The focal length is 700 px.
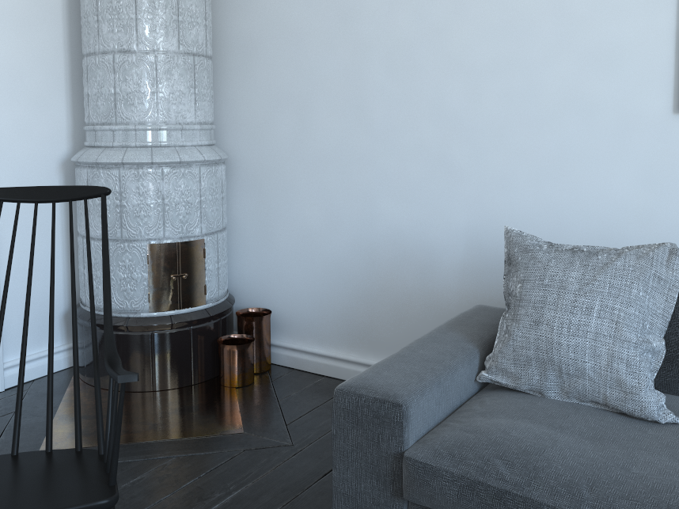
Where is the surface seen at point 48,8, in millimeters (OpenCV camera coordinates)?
(-1364, -1151, 3148)

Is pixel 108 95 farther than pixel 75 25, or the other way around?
pixel 75 25

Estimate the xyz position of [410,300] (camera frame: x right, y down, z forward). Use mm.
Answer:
(308, 196, 3070)

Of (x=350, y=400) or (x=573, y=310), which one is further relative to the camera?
(x=573, y=310)

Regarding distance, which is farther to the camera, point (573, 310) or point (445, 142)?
point (445, 142)

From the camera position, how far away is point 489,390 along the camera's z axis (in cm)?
220

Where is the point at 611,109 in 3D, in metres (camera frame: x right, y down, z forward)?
(0.98, -0.52, 2.50)

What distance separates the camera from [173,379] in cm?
318

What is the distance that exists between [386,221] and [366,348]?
1.97 ft

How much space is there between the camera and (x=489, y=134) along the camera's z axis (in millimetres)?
2753

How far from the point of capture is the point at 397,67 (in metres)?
2.92

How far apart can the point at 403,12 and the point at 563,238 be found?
1.13 meters

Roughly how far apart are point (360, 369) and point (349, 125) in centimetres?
111

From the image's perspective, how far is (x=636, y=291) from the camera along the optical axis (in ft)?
6.61

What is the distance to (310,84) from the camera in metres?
3.17

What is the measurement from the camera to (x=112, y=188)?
119 inches

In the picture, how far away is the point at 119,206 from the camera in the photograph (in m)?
3.04

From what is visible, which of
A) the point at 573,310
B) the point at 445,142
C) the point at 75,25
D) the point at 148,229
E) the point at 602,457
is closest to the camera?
the point at 602,457

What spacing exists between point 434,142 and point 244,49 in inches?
44.1

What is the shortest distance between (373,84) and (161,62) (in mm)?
940

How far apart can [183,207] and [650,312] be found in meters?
1.95

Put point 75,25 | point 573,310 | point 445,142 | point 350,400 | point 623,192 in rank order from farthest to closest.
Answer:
1. point 75,25
2. point 445,142
3. point 623,192
4. point 573,310
5. point 350,400

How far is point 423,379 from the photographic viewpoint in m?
1.95
